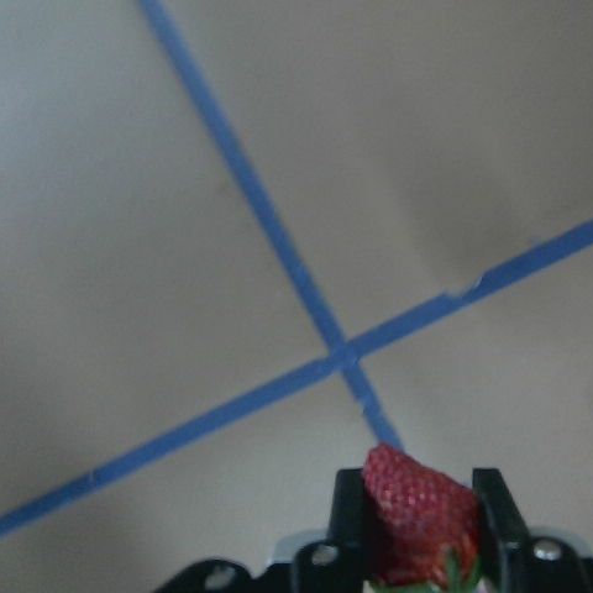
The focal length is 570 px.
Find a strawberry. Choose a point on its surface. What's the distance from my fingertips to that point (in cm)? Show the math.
Where the fingertips would meet: at (418, 505), depth ≈ 16.0 cm
Strawberry: at (426, 530), depth ≈ 13.2 cm
Ahead = object depth - fingertip depth = 13.2 - 16.0 = -2.8 cm
Right of the fingertips ≈ 0.0 cm
Down from the fingertips ≈ -0.5 cm
Straight-line distance = √(ahead² + right² + down²) = √((-2.8)² + 0.0² + (-0.5)²) = 2.8 cm
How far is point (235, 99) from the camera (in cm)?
24.5
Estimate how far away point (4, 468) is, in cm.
28.2
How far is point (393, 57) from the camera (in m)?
0.24
